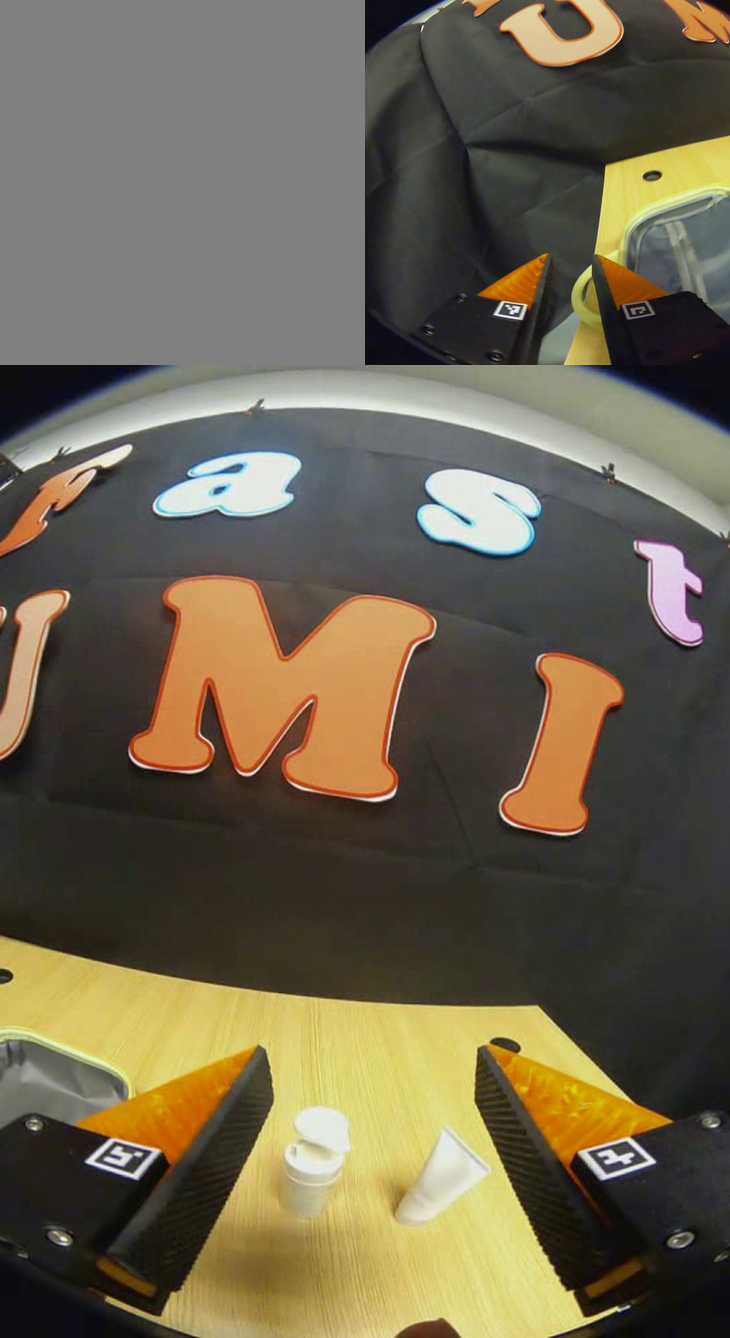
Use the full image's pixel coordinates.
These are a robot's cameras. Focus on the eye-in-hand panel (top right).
How far is it from the spot at pixel (x=546, y=225) over to the suitcase at pixel (x=704, y=248), in cm? Digits only.
55.7
What depth does the camera see the suitcase at pixel (x=704, y=248) at, in cm? Digits only.
16.0
Guess how far the spot at pixel (x=667, y=194) is from the lens. [cm] Digits only.
34.7
Estimate the distance between the camera and the spot at pixel (x=668, y=259). [cm] Digits only.
18.8
what's the real distance the spot at pixel (x=667, y=194) to the spot at pixel (x=538, y=188)
[cm] Digits only.
43.0
